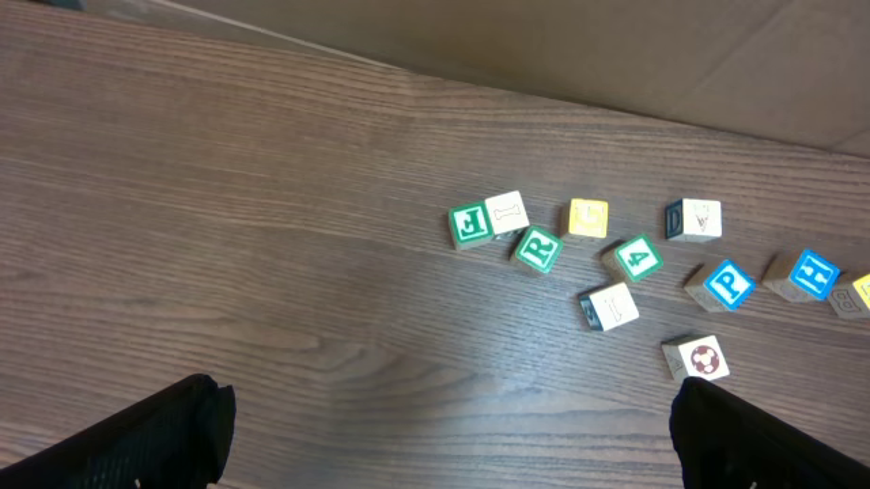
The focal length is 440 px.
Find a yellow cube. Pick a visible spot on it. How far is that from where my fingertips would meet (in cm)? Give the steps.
Where the fingertips would meet: pixel (431, 401), depth ≈ 9.5 cm
Yellow cube: pixel (585, 215), depth ≈ 35.6 cm
Forward = object depth − fingertip depth = 35.6 − 9.5 = 26.1 cm
Right of the fingertips ≈ 12.1 cm
Down from the fingertips ≈ -5.8 cm
Total distance = √(forward² + right² + down²) = √(26.1² + 12.1² + (-5.8)²) = 29.3 cm
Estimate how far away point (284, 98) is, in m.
0.413
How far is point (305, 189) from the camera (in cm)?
39.5
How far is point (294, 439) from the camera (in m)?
0.355
